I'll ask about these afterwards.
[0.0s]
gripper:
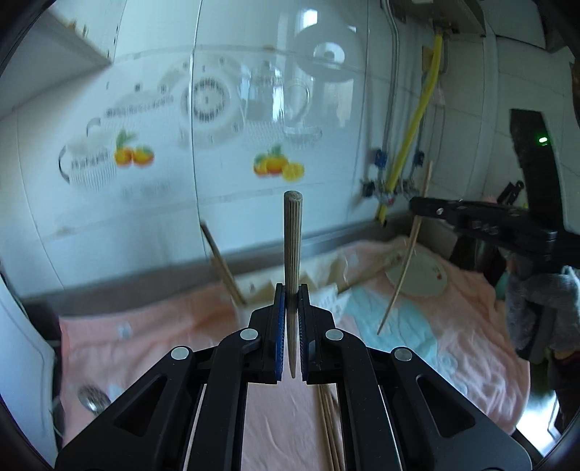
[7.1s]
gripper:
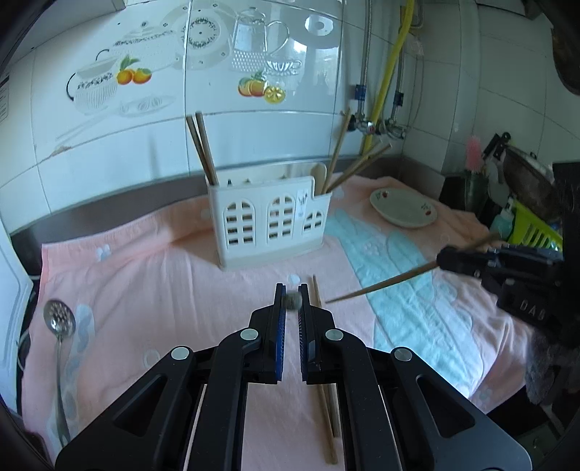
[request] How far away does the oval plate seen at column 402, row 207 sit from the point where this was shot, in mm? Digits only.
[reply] 549
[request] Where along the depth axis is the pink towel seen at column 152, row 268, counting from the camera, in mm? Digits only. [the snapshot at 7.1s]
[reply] 322
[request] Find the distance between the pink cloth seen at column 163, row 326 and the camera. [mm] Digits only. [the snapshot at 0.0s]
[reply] 339
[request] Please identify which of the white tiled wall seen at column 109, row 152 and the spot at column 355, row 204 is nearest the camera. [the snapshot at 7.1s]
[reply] white tiled wall seen at column 109, row 152
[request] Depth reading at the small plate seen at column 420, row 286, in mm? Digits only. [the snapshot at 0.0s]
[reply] 497
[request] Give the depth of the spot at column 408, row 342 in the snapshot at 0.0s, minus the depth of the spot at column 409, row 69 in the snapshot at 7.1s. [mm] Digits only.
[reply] -108
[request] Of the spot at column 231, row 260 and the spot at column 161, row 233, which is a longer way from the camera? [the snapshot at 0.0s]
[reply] spot at column 231, row 260
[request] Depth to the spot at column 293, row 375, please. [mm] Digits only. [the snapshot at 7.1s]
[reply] 215
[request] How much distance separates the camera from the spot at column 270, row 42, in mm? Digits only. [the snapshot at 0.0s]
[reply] 255
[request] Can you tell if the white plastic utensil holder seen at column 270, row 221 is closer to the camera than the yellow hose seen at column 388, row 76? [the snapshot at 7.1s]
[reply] Yes.
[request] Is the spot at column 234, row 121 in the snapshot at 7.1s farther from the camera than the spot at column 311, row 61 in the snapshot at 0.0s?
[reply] Yes.
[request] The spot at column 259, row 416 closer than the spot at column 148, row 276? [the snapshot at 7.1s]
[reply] Yes.
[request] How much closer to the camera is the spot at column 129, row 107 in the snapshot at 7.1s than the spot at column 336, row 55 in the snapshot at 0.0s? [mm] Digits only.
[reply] 55
